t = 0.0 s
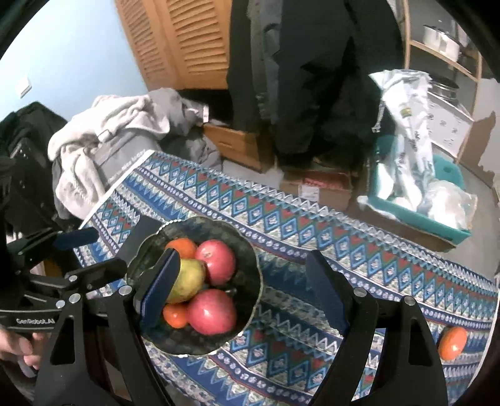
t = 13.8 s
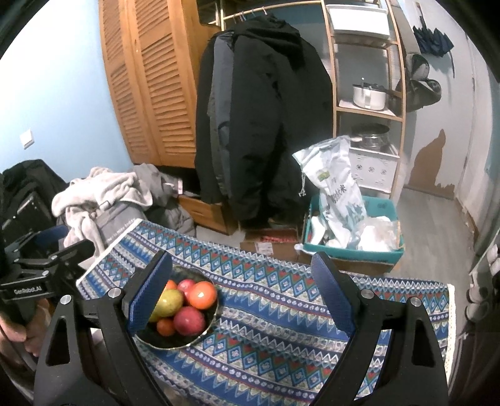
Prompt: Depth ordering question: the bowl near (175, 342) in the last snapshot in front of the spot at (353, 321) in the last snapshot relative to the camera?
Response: No

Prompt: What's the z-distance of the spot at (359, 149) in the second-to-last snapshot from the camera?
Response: Estimated at 47.3 cm.

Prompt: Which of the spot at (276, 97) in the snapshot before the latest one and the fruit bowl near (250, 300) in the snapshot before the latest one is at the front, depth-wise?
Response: Closer: the fruit bowl near (250, 300) in the snapshot before the latest one

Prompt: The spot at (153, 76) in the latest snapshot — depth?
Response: I'd estimate 70.4 cm.

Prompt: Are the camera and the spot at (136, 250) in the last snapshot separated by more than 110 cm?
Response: No

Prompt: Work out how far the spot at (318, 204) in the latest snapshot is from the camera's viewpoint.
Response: About 67.7 cm from the camera.

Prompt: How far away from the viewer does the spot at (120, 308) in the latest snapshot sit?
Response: I'd say 6.4 cm.

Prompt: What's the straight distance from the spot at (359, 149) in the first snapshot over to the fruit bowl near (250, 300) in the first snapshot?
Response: It's about 49.6 cm.

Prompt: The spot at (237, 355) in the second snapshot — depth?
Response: Looks like 30.3 cm.

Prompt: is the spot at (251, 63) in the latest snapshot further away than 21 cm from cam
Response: Yes

